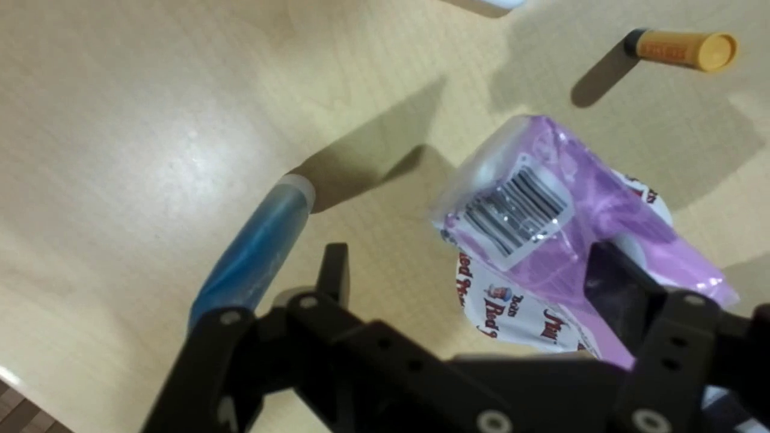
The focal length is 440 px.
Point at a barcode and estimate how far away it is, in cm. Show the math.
Pixel: (514, 215)
Edges: (485, 237), (558, 183)
Size in the image = sqrt((558 - 485)^2 + (237 - 183)^2) = 91 px
Physical size ≈ 3.3 cm
Distance from the camera = focal length * physical size / size in the image = 440 * 3.3 / 91 = 16.0 cm
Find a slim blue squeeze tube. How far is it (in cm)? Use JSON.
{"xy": [247, 266], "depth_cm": 17.2}
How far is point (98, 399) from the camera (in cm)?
36.3
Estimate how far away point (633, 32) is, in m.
0.230
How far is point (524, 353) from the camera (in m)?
0.324
